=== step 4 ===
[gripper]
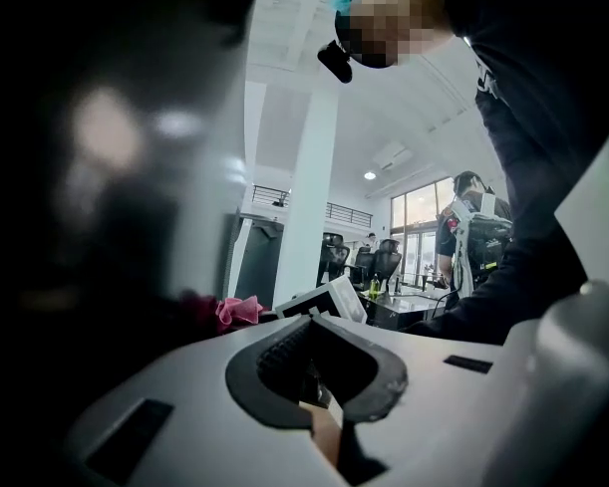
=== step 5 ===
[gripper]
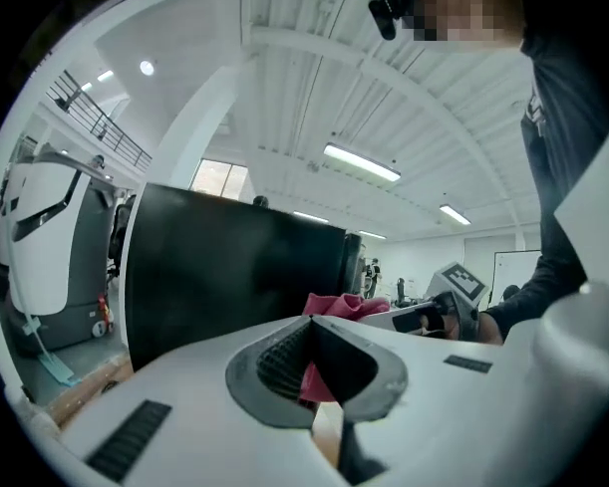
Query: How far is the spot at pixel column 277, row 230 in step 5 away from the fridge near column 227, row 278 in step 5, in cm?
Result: 11 cm
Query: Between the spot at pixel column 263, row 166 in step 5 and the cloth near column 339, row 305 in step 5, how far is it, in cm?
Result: 327 cm
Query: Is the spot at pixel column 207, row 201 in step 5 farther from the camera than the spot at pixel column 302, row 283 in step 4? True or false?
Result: false
